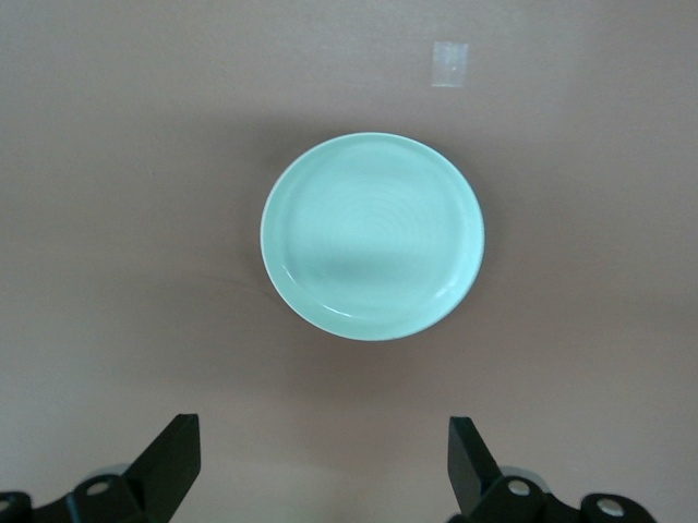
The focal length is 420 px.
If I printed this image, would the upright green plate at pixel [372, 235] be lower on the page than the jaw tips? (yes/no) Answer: No.
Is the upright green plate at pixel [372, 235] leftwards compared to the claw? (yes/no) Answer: no
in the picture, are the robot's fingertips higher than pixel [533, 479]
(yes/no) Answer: Yes.
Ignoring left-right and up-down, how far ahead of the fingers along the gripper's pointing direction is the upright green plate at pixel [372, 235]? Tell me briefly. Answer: 207 millimetres in the pointing direction.
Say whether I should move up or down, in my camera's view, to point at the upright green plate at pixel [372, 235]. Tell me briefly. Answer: Up.
